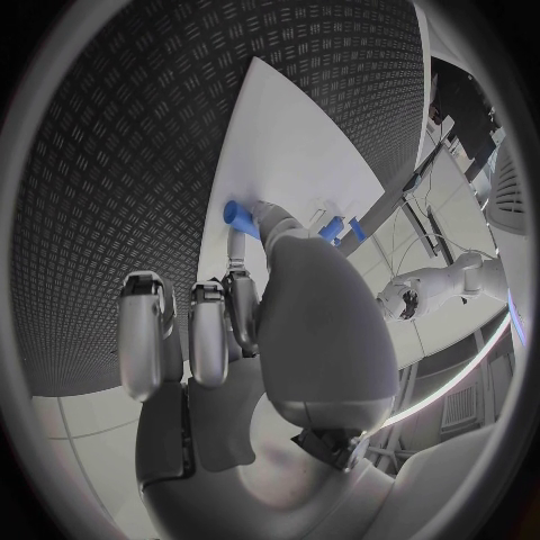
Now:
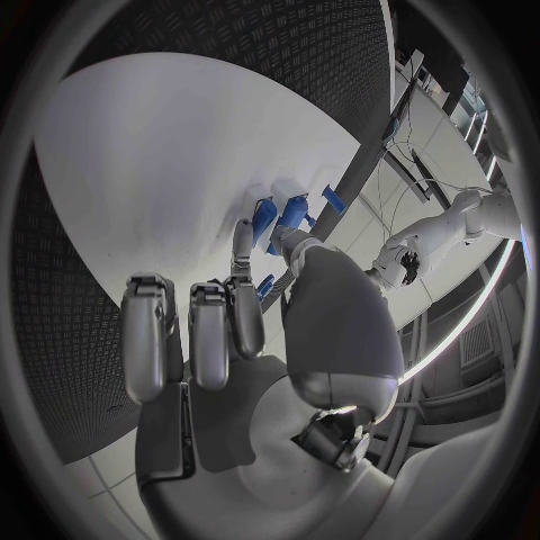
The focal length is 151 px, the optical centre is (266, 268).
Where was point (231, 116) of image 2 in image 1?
[324, 152]
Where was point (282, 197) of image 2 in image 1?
[327, 214]
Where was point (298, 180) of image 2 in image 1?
[338, 204]
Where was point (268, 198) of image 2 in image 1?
[323, 210]
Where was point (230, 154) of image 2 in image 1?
[314, 173]
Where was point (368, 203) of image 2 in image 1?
[380, 245]
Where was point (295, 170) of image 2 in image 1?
[339, 197]
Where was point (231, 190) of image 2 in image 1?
[304, 195]
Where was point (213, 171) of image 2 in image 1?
[303, 179]
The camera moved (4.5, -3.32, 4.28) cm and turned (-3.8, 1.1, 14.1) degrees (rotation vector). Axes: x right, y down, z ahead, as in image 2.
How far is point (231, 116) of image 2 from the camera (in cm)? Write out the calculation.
Same point in image 1: (324, 152)
Lens distortion: too large to triangulate
Depth ~ 6.3 cm
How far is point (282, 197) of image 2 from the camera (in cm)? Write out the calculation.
Same point in image 1: (327, 214)
Lens distortion: too large to triangulate
Depth ~ 12.8 cm
